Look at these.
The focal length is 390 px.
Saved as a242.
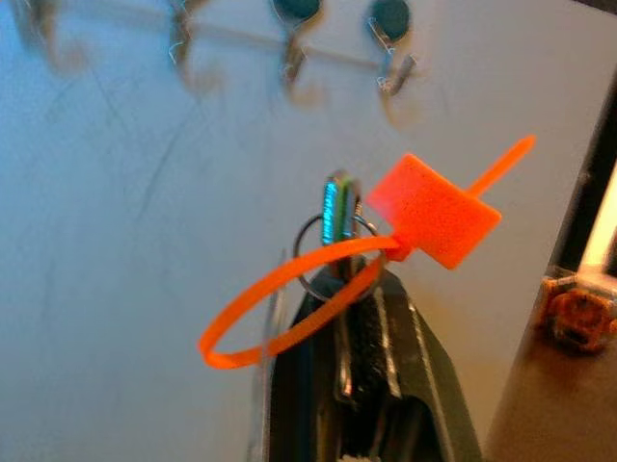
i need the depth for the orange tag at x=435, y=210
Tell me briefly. Maybe 8.4 centimetres.
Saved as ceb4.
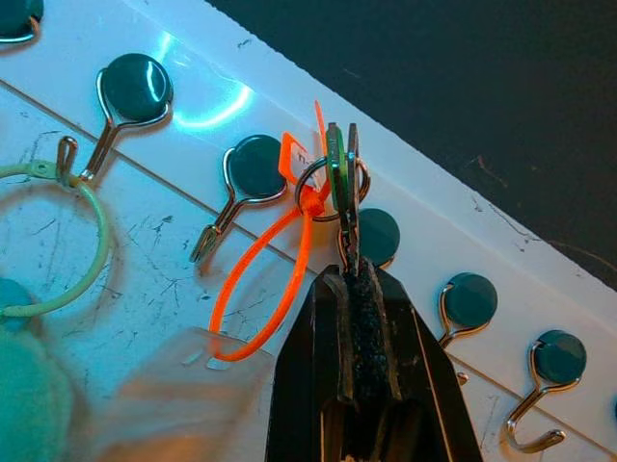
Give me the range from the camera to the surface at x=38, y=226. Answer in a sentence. I'd say 12.6 centimetres.
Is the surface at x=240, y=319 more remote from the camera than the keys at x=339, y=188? Yep
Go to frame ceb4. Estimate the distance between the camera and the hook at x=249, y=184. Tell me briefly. Estimated at 12.7 centimetres.
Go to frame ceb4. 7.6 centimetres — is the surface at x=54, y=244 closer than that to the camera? Nope
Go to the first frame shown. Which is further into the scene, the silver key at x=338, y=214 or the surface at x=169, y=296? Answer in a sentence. The surface at x=169, y=296 is deeper.
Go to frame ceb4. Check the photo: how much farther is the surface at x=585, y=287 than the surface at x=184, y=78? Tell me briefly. Roughly 2.9 centimetres farther from the camera.
